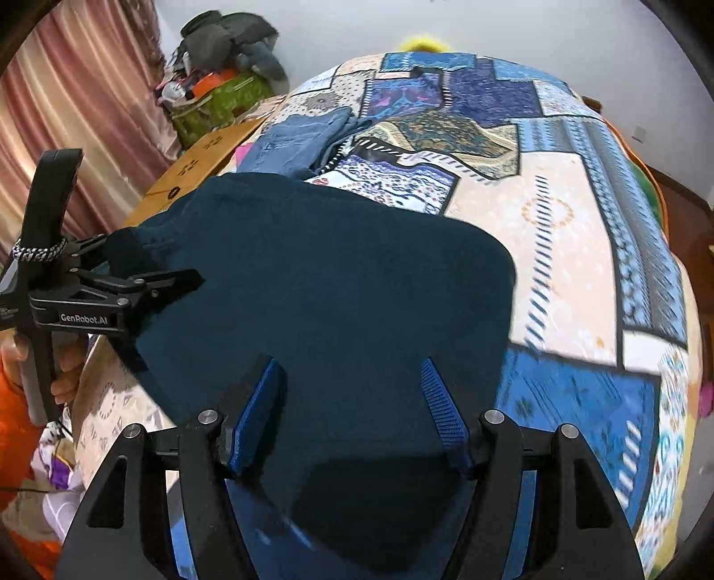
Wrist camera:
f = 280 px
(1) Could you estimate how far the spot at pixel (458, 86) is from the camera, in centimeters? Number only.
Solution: 42.6
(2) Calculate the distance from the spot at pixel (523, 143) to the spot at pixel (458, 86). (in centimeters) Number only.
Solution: 25.6
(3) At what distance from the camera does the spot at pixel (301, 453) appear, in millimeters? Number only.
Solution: 98
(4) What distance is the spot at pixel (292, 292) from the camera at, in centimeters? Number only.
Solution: 14.8
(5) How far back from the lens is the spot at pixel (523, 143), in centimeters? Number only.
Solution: 29.7
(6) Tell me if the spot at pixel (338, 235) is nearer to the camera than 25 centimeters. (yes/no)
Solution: Yes
